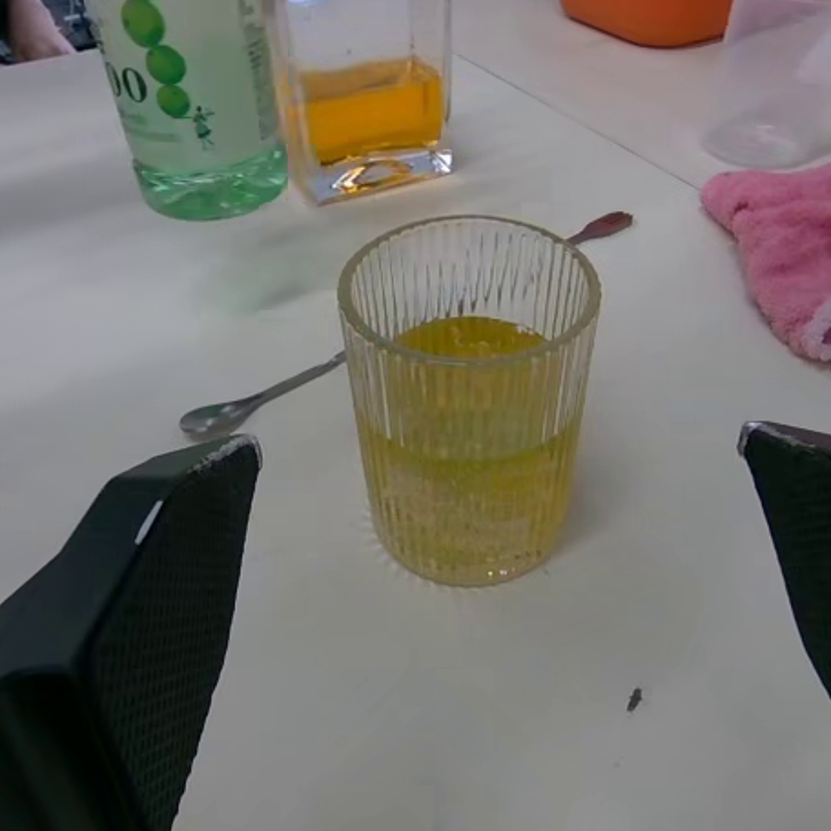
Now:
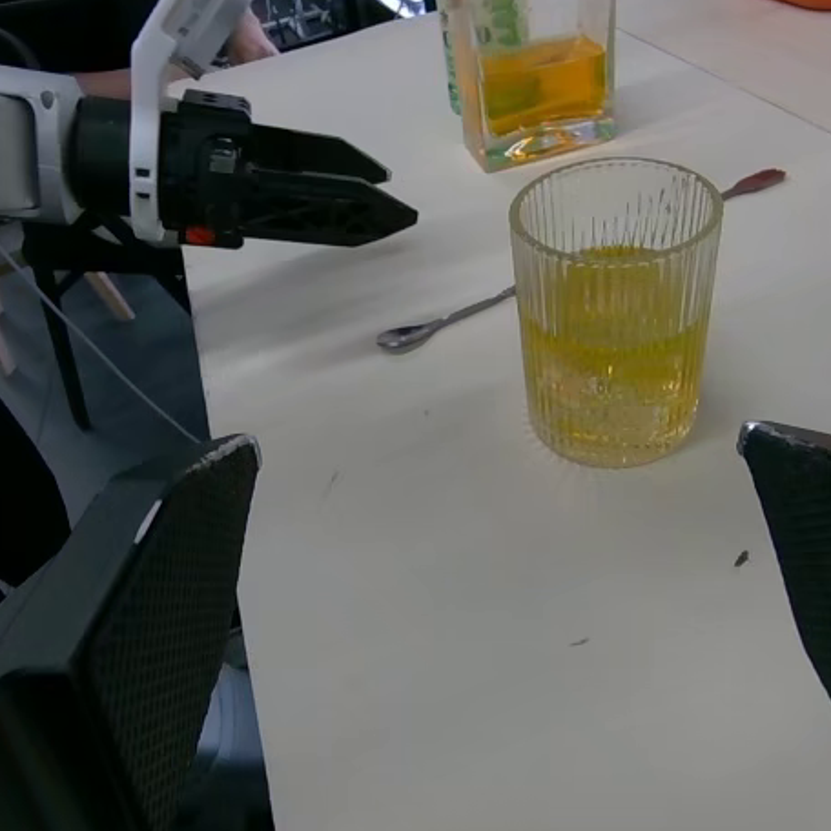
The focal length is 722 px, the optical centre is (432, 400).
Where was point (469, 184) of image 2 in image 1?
[291, 220]
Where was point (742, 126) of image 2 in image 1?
[584, 163]
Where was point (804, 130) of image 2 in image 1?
[645, 169]
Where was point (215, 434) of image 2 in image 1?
out of view
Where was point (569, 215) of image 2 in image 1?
[412, 283]
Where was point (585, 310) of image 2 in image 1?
[440, 417]
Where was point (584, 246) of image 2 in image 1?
[431, 321]
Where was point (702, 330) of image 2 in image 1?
[576, 426]
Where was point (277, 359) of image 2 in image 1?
[47, 453]
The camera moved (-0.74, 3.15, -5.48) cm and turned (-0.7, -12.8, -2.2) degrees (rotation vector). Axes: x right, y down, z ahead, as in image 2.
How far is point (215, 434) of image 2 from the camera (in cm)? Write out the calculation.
Same point in image 1: out of view, so can't triangulate
Depth by eye ≈ 31.7 cm
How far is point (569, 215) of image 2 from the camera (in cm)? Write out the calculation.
Same point in image 1: (412, 283)
Lens distortion: small
Corrected for the turn = (412, 283) rotated by (0.7, 12.8, 2.2) degrees = (580, 274)
Disparity in y = 274 - 215 = 59 px
Pixels from centre = 274 - 400 = -126 px
Depth = (focal length · move down - pixels from centre · move ahead) / disparity = (722 · 3.15 - (-126) · (-5.48)) / 59 = (2274.3 - 690.48) / 59 = 1583.82 / 59 = 26.8 cm
